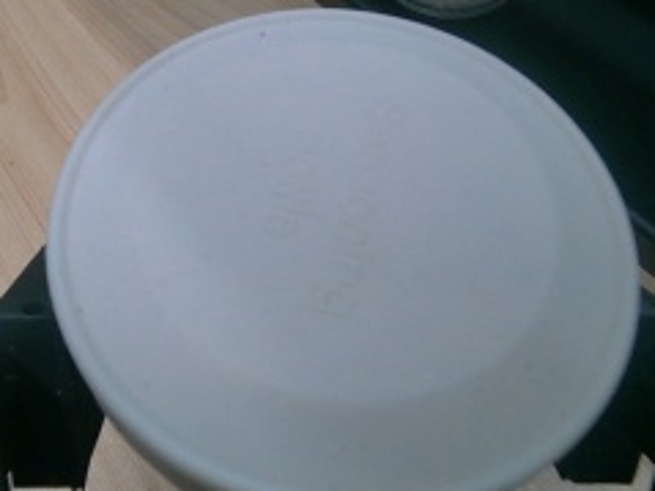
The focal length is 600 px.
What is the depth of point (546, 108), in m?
0.08
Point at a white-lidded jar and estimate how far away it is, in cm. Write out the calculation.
Position in the image: (341, 259)
Edge pixels: (50, 268), (637, 268)
Apparent span = 637 − 50 = 587 px
Real span ≈ 6.8 cm
Depth = focal length × real span ÷ apparent span = 600 × 6.8 ÷ 587 = 7.0 cm
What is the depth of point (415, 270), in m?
0.07
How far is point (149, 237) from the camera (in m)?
0.07
